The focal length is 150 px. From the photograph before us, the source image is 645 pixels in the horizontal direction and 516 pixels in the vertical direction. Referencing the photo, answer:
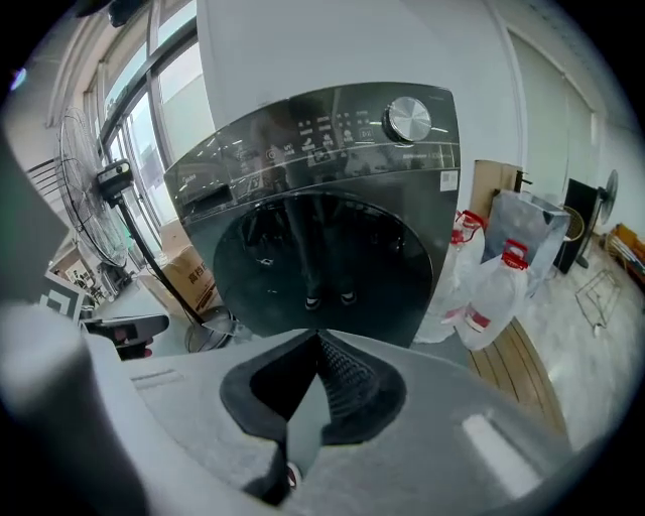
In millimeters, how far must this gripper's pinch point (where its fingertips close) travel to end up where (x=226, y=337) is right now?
954

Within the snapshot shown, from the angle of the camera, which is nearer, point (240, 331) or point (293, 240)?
point (293, 240)

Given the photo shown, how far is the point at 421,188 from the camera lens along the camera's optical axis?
0.201 metres

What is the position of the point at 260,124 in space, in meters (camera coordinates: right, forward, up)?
(-0.084, 0.170, 0.187)

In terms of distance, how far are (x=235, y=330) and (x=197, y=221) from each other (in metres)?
0.787

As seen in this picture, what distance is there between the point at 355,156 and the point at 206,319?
1.212 metres

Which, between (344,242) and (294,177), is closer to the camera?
(294,177)

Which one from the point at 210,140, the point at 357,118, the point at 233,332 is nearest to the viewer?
the point at 357,118

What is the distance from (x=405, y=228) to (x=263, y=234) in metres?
0.251

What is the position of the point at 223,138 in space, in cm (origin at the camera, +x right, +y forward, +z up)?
(-15.3, 18.3, 18.5)

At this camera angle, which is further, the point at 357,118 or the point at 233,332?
the point at 233,332

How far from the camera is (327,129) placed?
6.70 inches

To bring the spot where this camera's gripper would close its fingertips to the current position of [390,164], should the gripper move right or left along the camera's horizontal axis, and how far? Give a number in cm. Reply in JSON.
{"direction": "right", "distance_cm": 10.8}

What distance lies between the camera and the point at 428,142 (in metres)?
0.163

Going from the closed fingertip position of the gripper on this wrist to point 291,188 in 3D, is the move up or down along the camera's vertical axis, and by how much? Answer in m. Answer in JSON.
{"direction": "up", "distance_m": 0.152}

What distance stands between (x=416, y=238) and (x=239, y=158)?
1.072 feet

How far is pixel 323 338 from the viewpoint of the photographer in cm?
9.5

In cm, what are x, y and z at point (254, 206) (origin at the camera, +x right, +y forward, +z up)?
(-11.0, 23.9, 8.2)

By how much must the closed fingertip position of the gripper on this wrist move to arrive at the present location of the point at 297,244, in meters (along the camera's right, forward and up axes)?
(-0.032, 0.163, 0.071)

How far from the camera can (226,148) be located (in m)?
0.191

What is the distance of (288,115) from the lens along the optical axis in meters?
0.163

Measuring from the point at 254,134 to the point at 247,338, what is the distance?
92.9 centimetres

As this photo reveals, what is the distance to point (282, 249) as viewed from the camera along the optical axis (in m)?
0.279

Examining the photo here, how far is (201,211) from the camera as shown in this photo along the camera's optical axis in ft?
0.850

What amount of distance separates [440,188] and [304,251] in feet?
0.846

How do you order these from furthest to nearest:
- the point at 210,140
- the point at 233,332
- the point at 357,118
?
the point at 233,332 → the point at 210,140 → the point at 357,118

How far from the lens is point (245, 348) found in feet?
0.242
